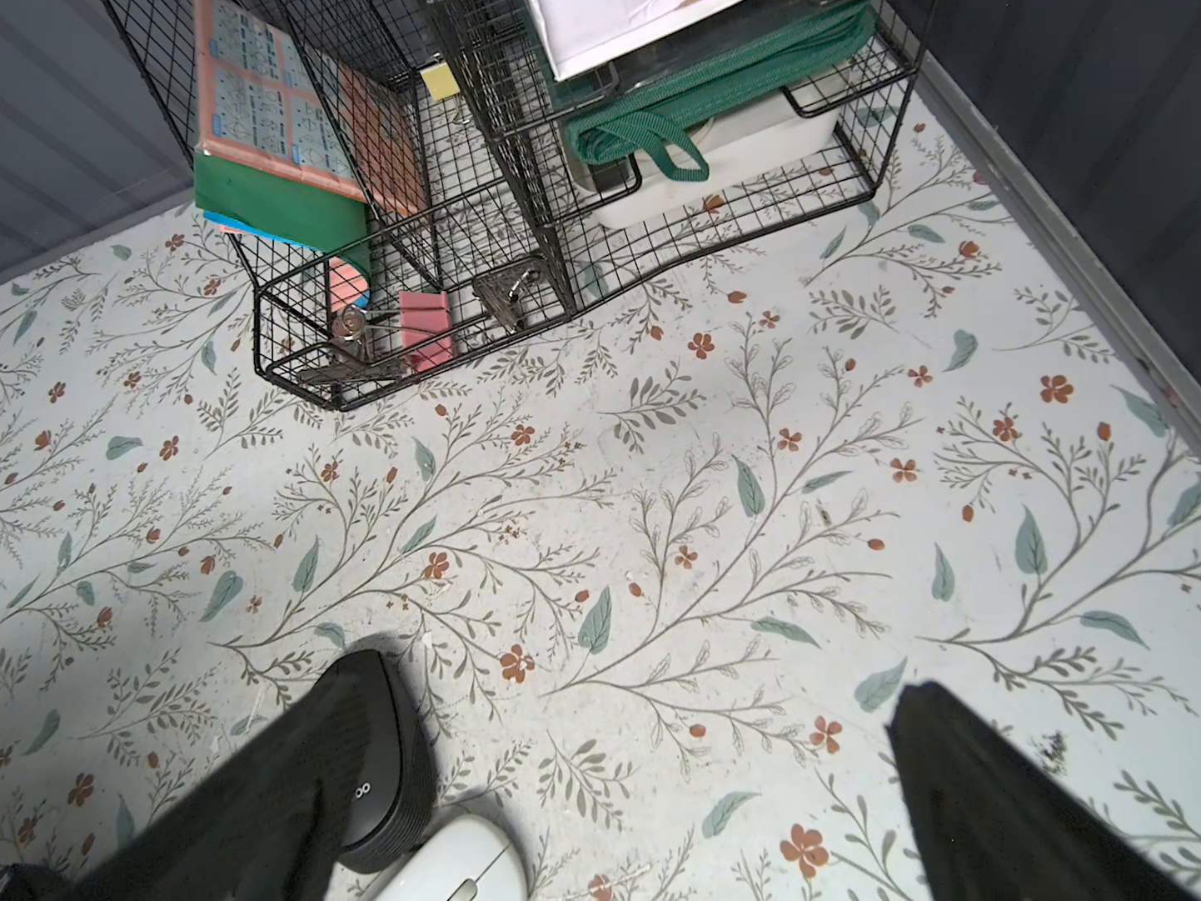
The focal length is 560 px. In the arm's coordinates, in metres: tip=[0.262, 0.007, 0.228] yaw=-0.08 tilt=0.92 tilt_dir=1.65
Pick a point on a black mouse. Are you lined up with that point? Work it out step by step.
Black mouse: at (395, 791)
Spot straight below the gripper: (725, 687)
Error right in the picture ≈ -0.165 m
Error up in the picture ≈ -0.045 m
Picture right, in the arm's axes = (cos(yaw), sin(yaw)) = (cos(-0.08), sin(-0.08)) = (0.997, -0.080)
Picture up, in the arm's axes = (-sin(yaw), cos(yaw)) = (0.080, 0.997)
Move = error right × picture right + error up × picture up = -0.165 × (0.997, -0.080) + (-0.045) × (0.080, 0.997) = (-0.168, -0.032) m
New position = tip + move = (0.262, 0.007) + (-0.168, -0.032) = (0.094, -0.025) m
Length of the move = √((-0.168)² + (-0.032)²) = 0.171 m
Lined up (within 0.02 m)? 0.171 ≥ 0.02, so no
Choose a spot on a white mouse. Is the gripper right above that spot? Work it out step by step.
White mouse: at (467, 861)
Spot straight below the gripper: (725, 687)
Error right in the picture ≈ -0.126 m
Error up in the picture ≈ -0.071 m
Picture right, in the arm's axes = (cos(yaw), sin(yaw)) = (cos(-0.08), sin(-0.08)) = (0.997, -0.080)
Picture up, in the arm's axes = (-sin(yaw), cos(yaw)) = (0.080, 0.997)
Move = error right × picture right + error up × picture up = -0.126 × (0.997, -0.080) + (-0.071) × (0.080, 0.997) = (-0.131, -0.061) m
New position = tip + move = (0.262, 0.007) + (-0.131, -0.061) = (0.131, -0.054) m
Length of the move = √((-0.131)² + (-0.061)²) = 0.145 m
Lined up (within 0.02 m)? 0.145 ≥ 0.02, so no
